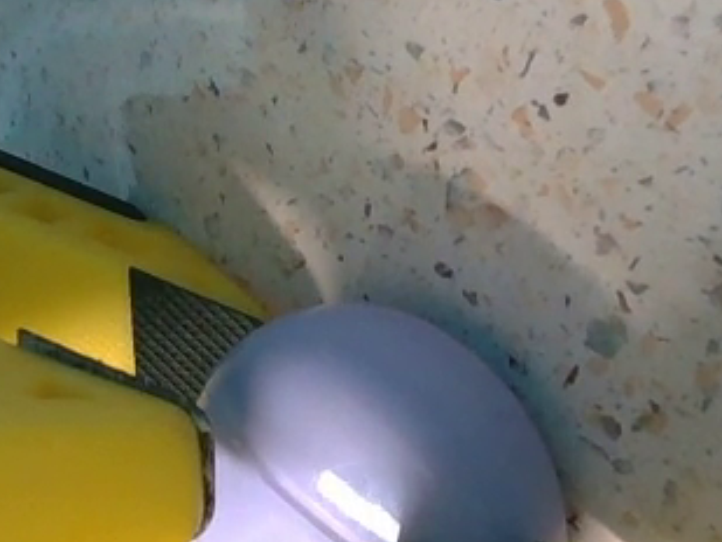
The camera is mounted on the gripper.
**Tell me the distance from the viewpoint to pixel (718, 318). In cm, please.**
roughly 9cm

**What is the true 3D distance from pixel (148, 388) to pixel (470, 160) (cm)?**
roughly 4cm

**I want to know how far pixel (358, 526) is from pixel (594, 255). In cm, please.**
roughly 4cm

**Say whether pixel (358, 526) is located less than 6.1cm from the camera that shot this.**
no

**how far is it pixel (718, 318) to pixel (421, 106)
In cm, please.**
roughly 4cm

